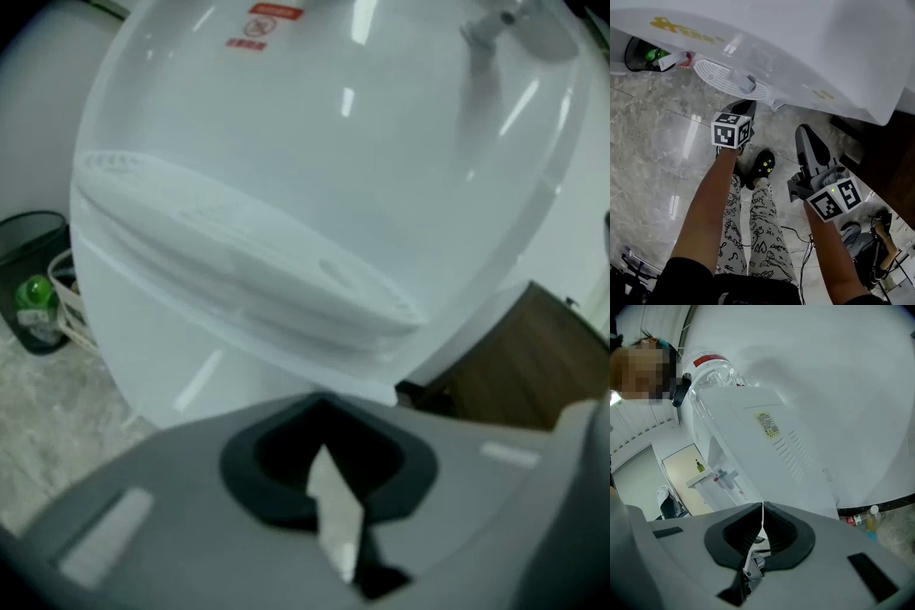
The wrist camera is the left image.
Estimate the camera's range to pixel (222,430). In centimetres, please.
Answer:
~6.2cm
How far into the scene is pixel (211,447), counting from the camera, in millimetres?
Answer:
~51mm
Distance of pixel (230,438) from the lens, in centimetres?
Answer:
~5.8cm
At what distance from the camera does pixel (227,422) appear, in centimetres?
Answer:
~6.9cm
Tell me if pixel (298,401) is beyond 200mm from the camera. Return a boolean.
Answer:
False
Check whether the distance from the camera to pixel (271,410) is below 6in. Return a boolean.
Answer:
True
